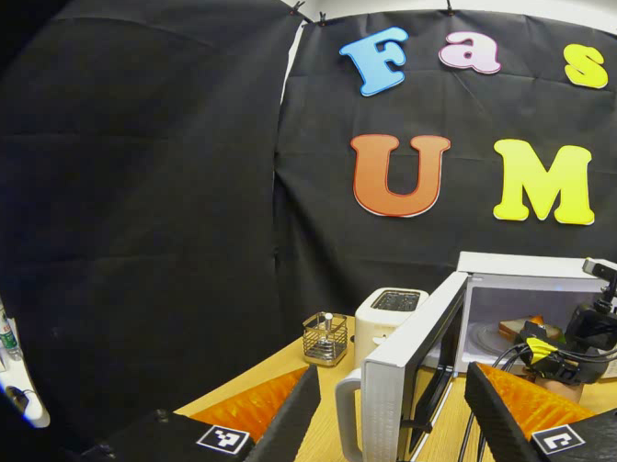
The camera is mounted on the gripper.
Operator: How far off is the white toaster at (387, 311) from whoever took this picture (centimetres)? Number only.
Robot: 45.9
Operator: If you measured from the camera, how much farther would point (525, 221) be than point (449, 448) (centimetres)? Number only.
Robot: 43.3
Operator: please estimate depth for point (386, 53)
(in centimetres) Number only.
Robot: 86.5
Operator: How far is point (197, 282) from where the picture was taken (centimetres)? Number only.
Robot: 79.6
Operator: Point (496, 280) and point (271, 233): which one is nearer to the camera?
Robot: point (496, 280)
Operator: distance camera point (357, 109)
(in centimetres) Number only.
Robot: 89.6
